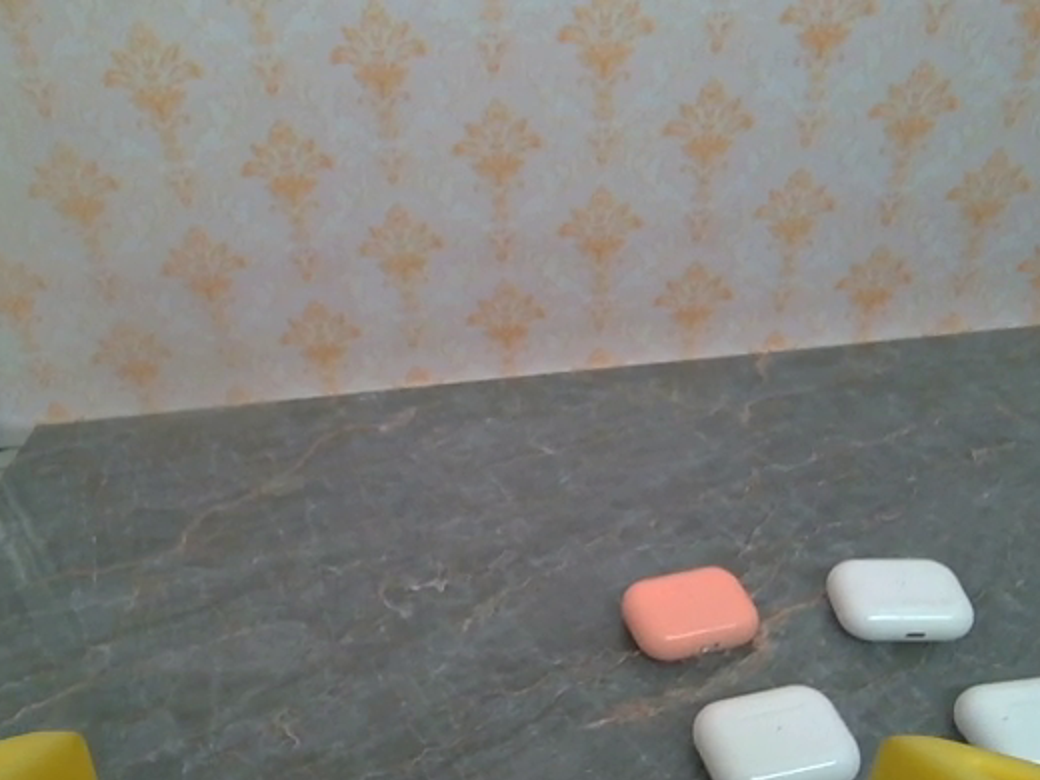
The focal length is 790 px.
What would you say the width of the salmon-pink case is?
About 4.1 cm
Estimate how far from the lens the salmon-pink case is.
About 36.6 cm
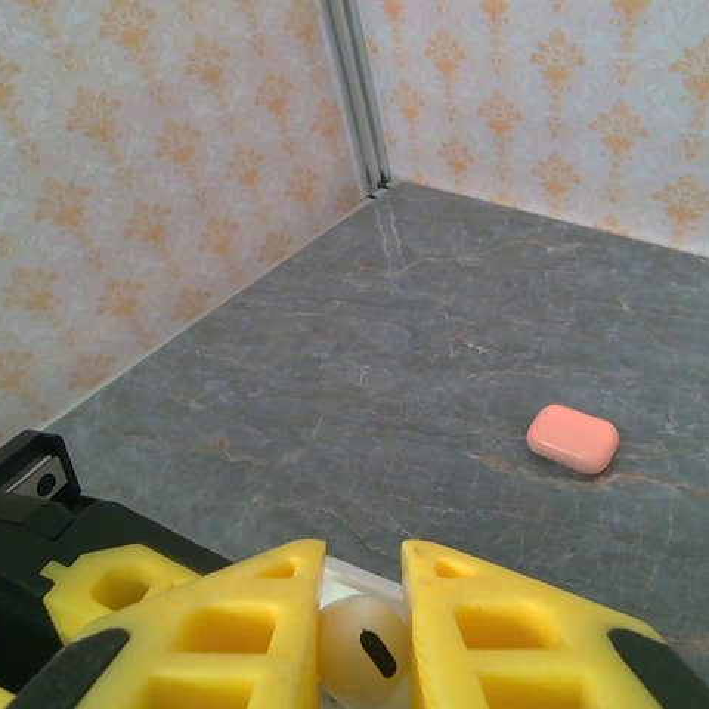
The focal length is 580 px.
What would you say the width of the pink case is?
About 4.2 cm
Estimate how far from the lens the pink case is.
About 40.8 cm
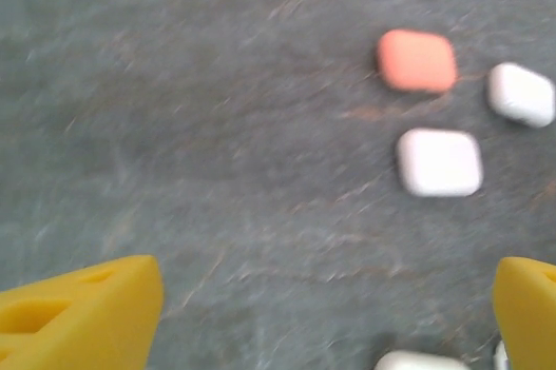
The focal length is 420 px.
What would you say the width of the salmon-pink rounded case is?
About 4.4 cm
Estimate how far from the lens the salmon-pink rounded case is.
About 29.1 cm
